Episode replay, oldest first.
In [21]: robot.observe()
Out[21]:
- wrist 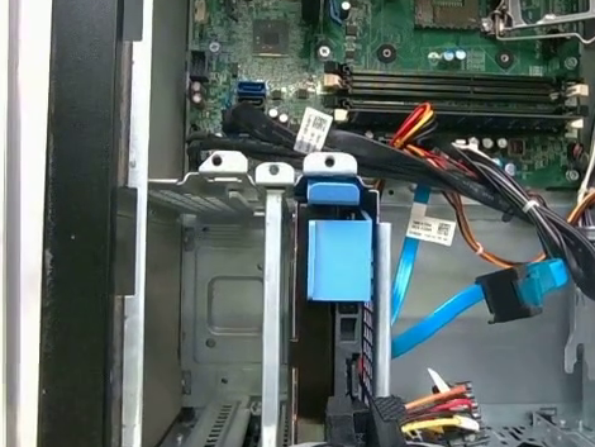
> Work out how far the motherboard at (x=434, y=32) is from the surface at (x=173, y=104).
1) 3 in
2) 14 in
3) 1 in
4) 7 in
4) 7 in
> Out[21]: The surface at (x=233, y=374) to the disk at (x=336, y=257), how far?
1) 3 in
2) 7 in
2) 7 in
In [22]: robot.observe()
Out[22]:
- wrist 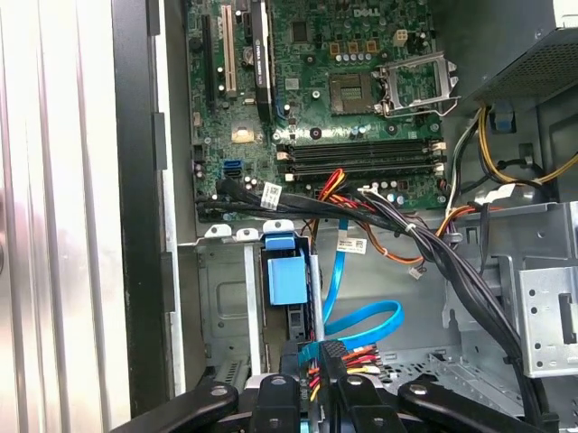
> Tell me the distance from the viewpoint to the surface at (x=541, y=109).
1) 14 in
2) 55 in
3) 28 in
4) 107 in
1) 14 in
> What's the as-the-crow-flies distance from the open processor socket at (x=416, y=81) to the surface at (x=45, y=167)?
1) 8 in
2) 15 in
2) 15 in
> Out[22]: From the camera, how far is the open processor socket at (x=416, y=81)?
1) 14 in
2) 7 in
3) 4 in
1) 14 in
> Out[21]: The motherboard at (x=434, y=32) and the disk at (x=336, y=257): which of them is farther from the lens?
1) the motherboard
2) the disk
1) the motherboard
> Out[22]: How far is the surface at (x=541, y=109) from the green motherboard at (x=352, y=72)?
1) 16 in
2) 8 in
2) 8 in
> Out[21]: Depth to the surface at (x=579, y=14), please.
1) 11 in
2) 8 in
1) 11 in
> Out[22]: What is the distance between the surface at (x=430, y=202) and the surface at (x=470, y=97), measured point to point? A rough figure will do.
4 in
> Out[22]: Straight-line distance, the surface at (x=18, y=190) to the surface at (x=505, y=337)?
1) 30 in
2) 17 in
2) 17 in
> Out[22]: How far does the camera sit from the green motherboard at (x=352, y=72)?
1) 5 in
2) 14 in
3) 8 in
2) 14 in
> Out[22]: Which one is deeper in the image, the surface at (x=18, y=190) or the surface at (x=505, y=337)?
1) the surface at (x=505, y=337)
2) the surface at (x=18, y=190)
2) the surface at (x=18, y=190)
